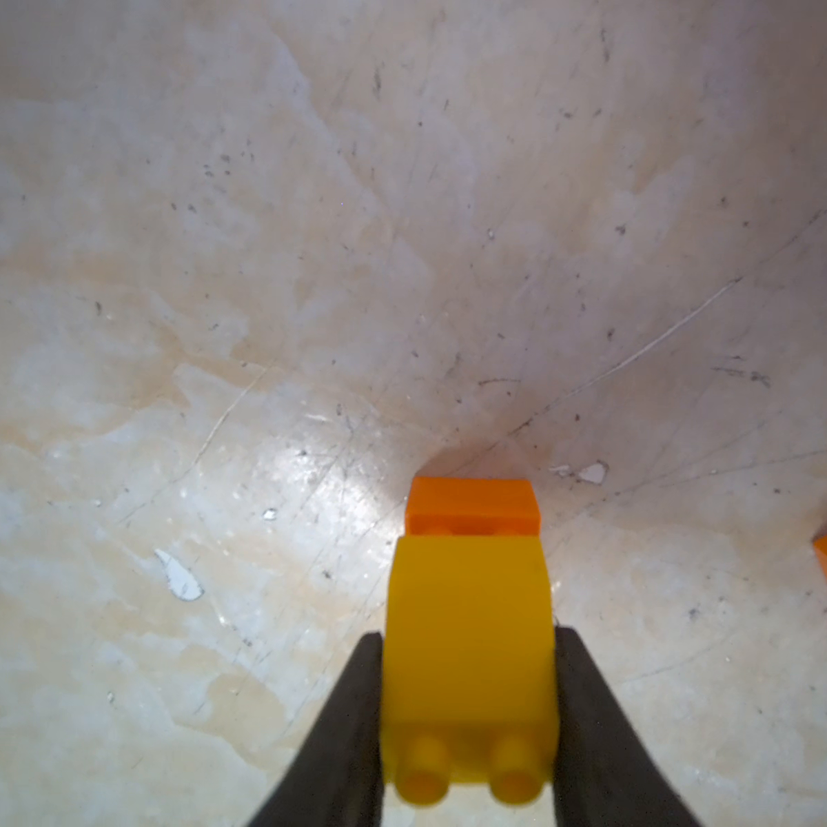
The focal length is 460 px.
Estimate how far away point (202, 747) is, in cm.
14.5
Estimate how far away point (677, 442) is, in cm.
12.5
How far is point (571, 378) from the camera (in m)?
0.12
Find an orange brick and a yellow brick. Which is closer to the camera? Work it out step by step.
Orange brick: at (469, 502), depth ≈ 11.2 cm
Yellow brick: at (467, 643), depth ≈ 8.3 cm
Comparison: 8.3 < 11.2
Closer: yellow brick
